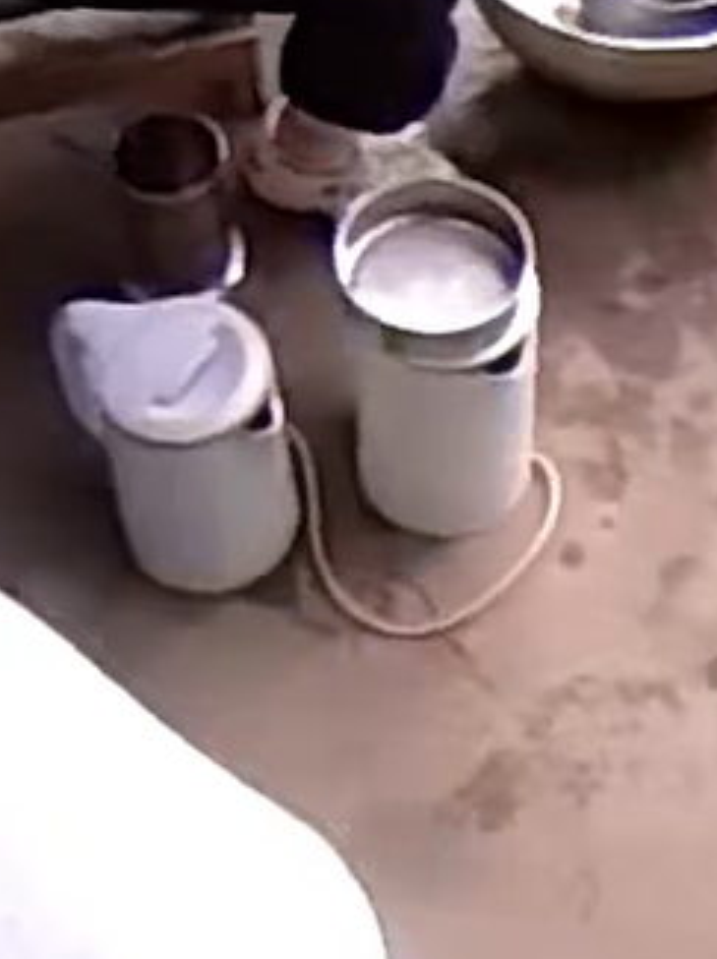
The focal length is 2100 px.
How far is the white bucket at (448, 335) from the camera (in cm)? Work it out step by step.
Endpoints: (426, 177), (469, 537)
Actual size ≈ 29.7 cm
Apparent size = √((469 - 426)² + (537 - 177)²) = 363 px
Distance from the camera = focal length · actual size / apparent size = 2100 · 29.7 / 363 = 171.8 cm
